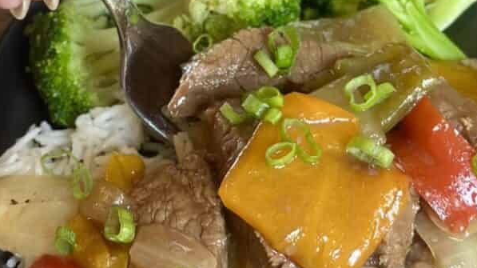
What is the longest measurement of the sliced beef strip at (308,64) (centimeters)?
7.4

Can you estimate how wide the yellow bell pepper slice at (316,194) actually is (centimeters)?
4.2

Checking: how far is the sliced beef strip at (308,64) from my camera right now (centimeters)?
48.6

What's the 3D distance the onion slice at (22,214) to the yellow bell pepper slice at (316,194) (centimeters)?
8.9

